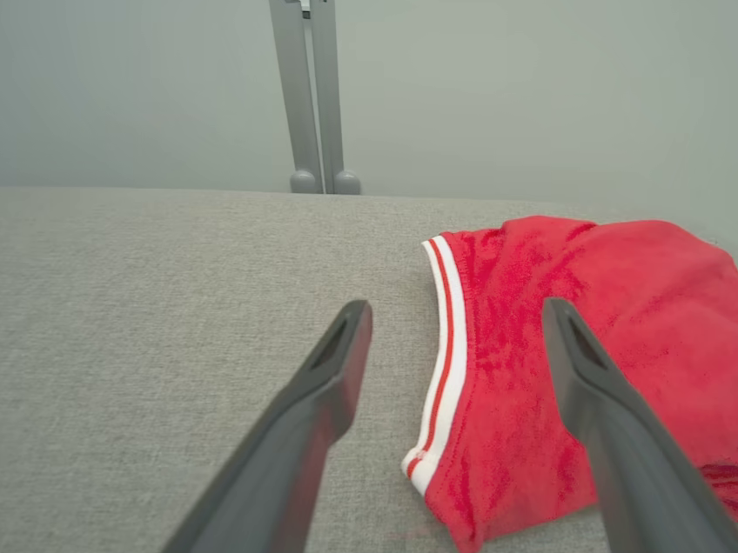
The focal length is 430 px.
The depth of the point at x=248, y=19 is 56 centimeters.
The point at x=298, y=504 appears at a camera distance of 7 centimeters.
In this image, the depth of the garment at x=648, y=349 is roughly 17 centimeters.
